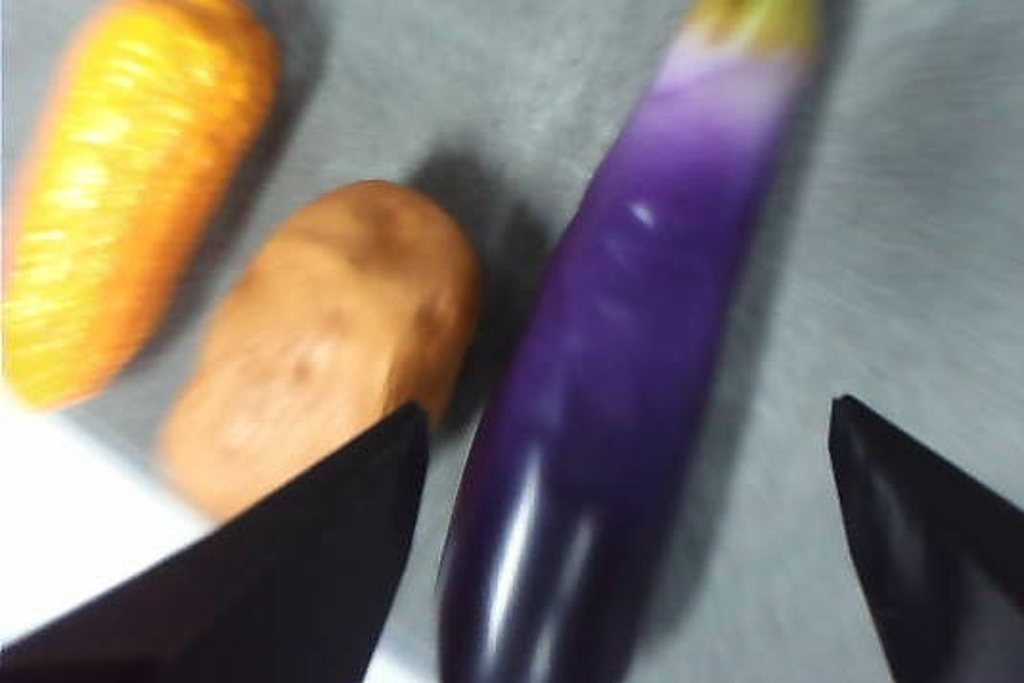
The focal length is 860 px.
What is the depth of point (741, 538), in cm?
21.5
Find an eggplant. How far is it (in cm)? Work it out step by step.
Pixel: (632, 341)
Endpoints: (550, 268), (727, 325)
Span in the image = √((727 − 550)² + (325 − 268)²) = 186 px
True span ≈ 4.1 cm
Depth = focal length × true span / span in the image = 860 × 4.1 / 186 = 19.0 cm
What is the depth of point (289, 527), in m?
0.09
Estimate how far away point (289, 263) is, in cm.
19.7
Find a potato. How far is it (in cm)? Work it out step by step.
Pixel: (335, 341)
Endpoints: (176, 400), (477, 266)
Span in the image = √((477 − 176)² + (400 − 266)²) = 329 px
True span ≈ 7.7 cm
Depth = focal length × true span / span in the image = 860 × 7.7 / 329 = 20.1 cm
